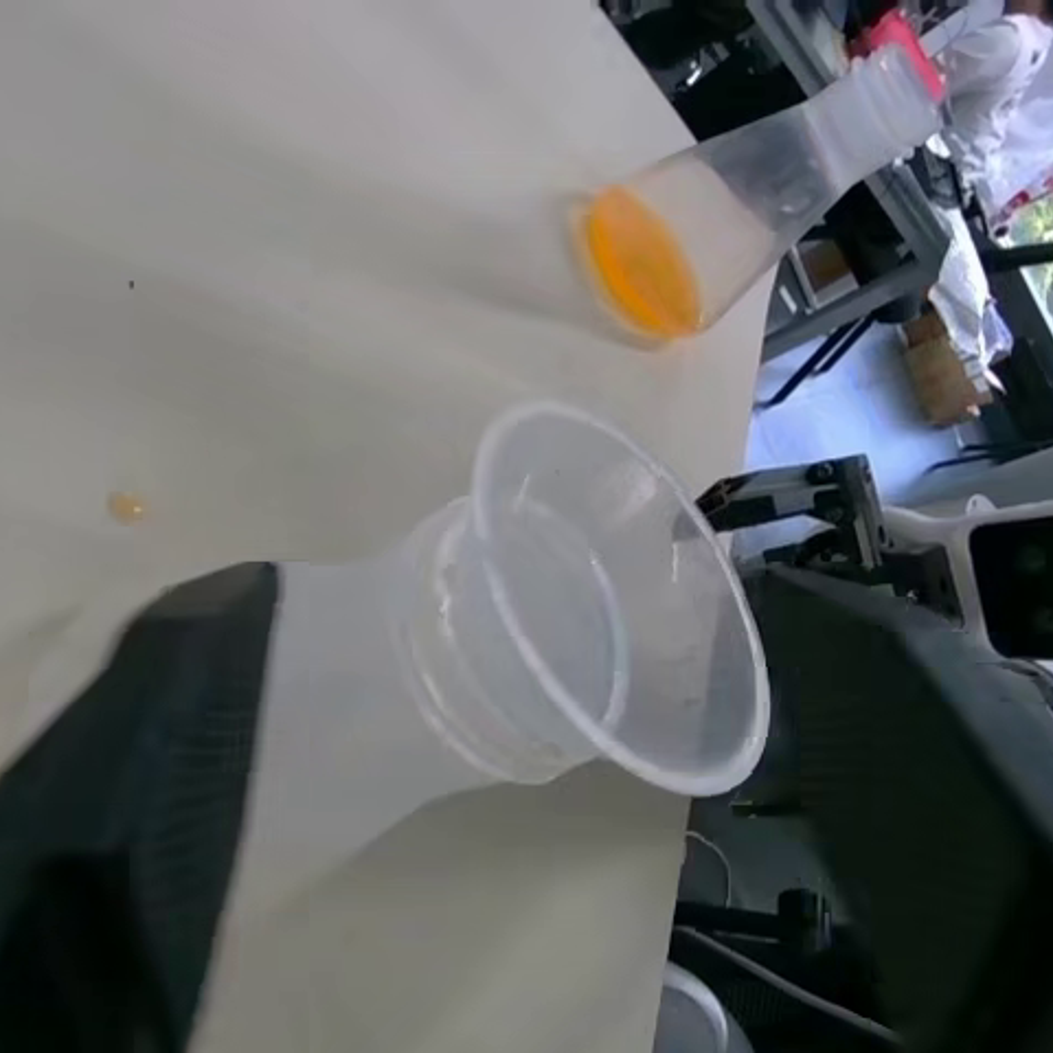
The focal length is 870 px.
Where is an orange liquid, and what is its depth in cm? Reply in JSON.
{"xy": [637, 262], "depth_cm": 42.8}
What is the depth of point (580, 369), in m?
0.39
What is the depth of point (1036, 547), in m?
0.25
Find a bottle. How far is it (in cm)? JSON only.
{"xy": [676, 240], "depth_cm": 42.4}
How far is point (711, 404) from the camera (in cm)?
45.6
